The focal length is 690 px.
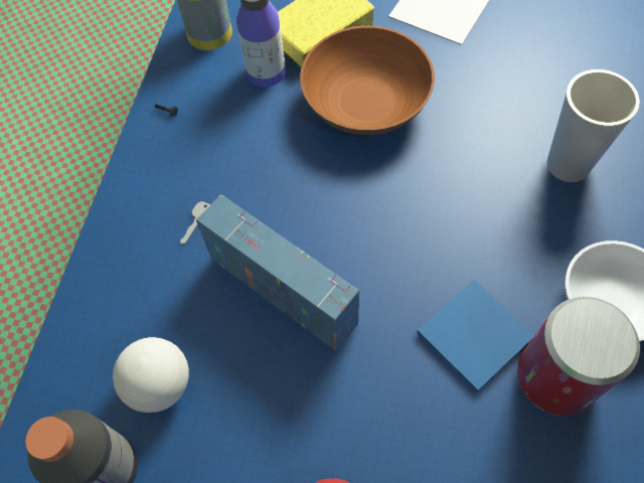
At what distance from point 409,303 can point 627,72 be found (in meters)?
0.40

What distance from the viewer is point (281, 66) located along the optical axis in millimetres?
801

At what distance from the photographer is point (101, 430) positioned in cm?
54.0

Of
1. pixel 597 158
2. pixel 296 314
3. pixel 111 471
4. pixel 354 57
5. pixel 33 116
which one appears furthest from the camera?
pixel 33 116

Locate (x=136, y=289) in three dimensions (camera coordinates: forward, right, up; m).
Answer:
(0.699, -0.189, -0.049)

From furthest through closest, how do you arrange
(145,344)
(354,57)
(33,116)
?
(33,116) > (354,57) > (145,344)

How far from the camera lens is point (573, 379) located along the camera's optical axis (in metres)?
0.54

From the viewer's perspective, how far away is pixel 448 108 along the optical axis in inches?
31.16

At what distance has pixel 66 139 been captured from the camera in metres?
1.94

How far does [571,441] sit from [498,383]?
79mm

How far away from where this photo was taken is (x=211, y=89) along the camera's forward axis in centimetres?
81.6

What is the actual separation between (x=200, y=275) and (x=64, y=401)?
175 mm

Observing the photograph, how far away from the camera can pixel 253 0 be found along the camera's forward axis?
2.327 feet

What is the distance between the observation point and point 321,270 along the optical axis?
0.61m

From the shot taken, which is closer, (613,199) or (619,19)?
(613,199)

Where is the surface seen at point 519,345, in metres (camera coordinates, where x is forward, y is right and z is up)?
(0.649, 0.187, -0.098)

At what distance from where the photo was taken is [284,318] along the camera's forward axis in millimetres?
679

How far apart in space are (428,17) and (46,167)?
54.16 inches

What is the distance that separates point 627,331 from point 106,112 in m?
1.73

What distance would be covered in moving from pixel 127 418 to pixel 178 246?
0.596 feet

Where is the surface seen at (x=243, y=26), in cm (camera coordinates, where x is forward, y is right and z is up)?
(73.9, -8.5, 23.1)

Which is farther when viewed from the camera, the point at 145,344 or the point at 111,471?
the point at 145,344

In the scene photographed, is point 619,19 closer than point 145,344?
No
